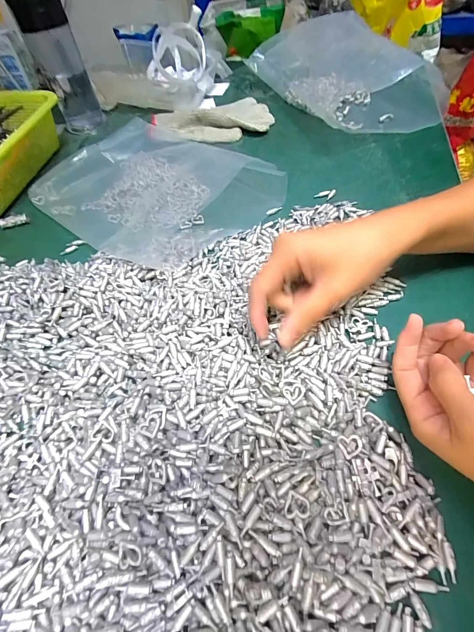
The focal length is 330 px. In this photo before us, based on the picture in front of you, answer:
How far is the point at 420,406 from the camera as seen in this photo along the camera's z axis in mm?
214

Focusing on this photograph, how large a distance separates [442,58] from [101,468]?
176.7cm

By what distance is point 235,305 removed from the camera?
11.67 inches

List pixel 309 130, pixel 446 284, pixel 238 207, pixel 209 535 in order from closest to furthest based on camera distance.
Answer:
pixel 209 535 < pixel 446 284 < pixel 238 207 < pixel 309 130

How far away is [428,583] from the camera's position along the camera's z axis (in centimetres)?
18.9

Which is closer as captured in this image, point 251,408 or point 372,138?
point 251,408

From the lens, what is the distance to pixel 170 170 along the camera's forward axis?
42.9 cm

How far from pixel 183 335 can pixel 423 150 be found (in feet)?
1.334

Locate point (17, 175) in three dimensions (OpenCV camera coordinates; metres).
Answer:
(-0.299, -0.192, 0.437)

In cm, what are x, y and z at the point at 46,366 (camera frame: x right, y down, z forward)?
(-16.6, 4.4, 28.7)

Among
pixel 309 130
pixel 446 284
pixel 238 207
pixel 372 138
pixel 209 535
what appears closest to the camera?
pixel 209 535

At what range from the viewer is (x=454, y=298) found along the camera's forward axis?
297 mm

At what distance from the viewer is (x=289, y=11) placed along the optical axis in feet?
4.053

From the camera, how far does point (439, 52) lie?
1.209 metres

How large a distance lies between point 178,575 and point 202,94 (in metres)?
0.688

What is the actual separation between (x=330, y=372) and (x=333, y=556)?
112 millimetres

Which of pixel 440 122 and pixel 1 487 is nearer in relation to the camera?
pixel 1 487

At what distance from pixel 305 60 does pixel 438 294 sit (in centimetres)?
49.3

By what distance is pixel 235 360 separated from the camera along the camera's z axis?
0.862 ft

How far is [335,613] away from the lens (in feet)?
0.592

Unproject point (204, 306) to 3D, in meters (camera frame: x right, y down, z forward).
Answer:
(-0.029, -0.009, 0.292)

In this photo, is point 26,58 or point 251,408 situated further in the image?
point 26,58

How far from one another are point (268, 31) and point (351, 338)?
1.590 meters
